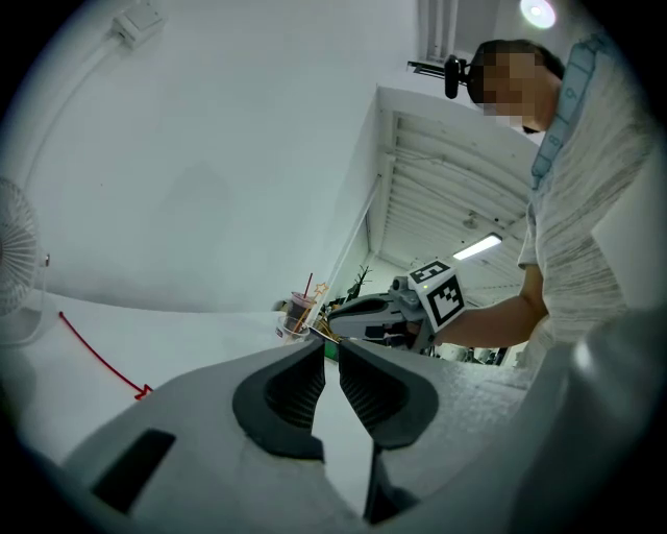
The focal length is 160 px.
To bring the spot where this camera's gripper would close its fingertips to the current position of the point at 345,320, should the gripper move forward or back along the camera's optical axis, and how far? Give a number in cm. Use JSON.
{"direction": "forward", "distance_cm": 8.6}

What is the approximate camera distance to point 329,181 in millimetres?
930

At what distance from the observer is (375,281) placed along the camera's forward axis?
4.939 metres

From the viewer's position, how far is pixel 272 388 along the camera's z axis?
56 millimetres

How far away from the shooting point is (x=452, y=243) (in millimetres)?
2813

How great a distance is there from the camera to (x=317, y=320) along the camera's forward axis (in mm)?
1923

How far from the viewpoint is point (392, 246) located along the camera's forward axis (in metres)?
4.626

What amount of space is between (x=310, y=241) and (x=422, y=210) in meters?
2.337

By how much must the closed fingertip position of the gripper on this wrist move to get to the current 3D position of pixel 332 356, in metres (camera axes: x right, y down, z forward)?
(-0.011, 0.243, 0.351)

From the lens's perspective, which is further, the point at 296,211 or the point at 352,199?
the point at 352,199

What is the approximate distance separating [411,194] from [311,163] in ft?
7.014

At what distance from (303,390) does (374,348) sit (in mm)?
50

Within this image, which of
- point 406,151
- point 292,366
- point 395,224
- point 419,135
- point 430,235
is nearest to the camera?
point 292,366

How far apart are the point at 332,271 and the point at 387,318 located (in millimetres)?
1633

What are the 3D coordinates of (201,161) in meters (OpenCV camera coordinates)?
(-0.340, -0.264, 0.292)

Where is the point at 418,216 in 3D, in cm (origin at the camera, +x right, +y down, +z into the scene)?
(157.5, -87.8, 267.8)

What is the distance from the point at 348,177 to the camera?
45.14 inches

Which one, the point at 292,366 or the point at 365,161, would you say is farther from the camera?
the point at 365,161

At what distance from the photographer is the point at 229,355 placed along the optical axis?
0.892 ft

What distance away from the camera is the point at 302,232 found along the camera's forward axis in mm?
901

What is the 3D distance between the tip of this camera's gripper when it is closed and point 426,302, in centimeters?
12.0

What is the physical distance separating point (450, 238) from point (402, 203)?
4.051 feet

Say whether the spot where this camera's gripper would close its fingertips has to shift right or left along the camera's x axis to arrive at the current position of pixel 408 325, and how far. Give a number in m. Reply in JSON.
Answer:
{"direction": "right", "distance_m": 0.091}

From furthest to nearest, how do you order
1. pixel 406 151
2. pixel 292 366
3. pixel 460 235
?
pixel 460 235 → pixel 406 151 → pixel 292 366

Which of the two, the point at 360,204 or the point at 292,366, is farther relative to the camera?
the point at 360,204

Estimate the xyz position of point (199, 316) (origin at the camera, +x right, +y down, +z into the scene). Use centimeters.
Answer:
(-35.2, 14.0, 32.9)

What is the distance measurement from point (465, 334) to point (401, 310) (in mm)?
130
